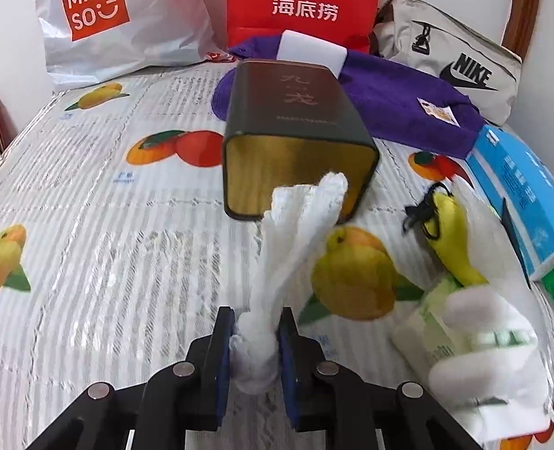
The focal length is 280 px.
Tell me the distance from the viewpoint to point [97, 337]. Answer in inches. 4.3 inches
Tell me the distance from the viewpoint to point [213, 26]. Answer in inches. 13.9 inches
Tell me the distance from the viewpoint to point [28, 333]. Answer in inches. 3.9 inches
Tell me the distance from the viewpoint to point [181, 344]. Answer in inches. 4.5 inches
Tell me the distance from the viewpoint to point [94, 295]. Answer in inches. 4.8 inches
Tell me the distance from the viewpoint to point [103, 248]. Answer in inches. 5.6 inches
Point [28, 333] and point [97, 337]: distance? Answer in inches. 1.9 inches
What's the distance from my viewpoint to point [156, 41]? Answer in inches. 10.8 inches
